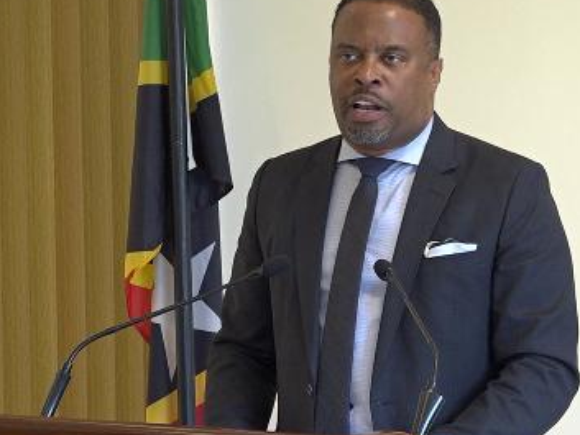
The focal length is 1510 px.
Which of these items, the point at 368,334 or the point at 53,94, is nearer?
the point at 368,334

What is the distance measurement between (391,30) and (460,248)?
39 centimetres

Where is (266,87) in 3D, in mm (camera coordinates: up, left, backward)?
(427, 75, -4994)

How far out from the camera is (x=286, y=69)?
496 cm

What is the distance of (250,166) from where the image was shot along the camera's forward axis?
5012mm

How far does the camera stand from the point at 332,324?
8.32ft

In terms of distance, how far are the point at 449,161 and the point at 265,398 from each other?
0.54 metres

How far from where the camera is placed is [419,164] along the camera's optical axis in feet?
8.55

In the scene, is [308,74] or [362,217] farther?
[308,74]

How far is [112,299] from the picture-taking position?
4902 millimetres

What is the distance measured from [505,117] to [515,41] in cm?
23

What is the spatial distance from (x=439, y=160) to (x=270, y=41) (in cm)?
245

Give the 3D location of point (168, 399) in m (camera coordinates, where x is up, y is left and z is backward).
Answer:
(-0.55, 0.36, -4.54)

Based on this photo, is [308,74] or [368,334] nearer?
[368,334]

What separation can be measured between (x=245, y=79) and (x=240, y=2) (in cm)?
26

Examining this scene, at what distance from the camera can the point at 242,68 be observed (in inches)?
198

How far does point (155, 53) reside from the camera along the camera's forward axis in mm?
4498

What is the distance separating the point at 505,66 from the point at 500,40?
0.08 meters

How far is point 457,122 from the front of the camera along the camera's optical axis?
15.1 feet

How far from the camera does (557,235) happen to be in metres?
2.58

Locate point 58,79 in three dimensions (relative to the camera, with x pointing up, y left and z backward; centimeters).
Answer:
(44, 73, -486)
